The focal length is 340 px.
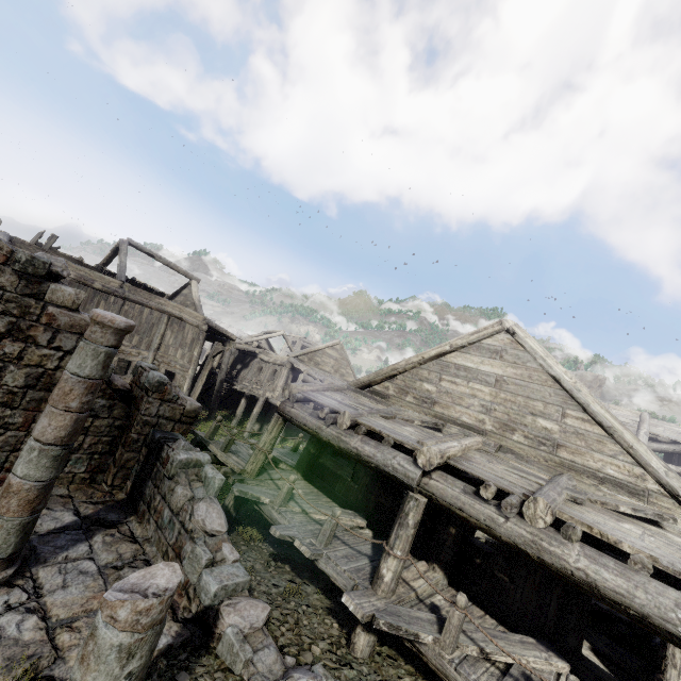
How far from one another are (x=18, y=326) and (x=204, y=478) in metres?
4.49

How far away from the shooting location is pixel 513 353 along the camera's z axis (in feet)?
27.8

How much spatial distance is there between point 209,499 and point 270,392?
1895cm

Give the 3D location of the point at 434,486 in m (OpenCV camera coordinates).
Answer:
(1.72, 2.68, 6.23)

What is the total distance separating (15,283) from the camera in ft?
20.0

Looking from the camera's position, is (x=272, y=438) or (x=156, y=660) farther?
(x=272, y=438)

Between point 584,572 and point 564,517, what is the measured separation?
2.35ft

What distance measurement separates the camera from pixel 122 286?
17.9m

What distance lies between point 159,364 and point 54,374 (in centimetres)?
1325

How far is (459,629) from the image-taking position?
5.24m

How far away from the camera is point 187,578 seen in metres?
5.88

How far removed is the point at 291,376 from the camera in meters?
26.0

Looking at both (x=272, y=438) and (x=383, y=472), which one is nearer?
(x=383, y=472)

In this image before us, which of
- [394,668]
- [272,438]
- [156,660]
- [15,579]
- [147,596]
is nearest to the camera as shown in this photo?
[147,596]

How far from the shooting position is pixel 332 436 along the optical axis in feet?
26.1

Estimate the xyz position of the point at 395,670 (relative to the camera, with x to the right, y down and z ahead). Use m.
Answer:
(0.91, 5.47, 5.64)

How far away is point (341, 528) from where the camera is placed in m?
7.96

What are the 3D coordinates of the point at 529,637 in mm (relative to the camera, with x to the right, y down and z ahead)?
(3315, 5220, 5977)

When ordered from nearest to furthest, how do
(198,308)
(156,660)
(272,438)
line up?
(156,660)
(272,438)
(198,308)

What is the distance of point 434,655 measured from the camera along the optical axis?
5207 mm

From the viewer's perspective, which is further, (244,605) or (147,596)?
(244,605)

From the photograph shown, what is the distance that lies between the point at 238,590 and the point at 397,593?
2.78 m

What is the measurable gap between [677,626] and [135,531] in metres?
8.59
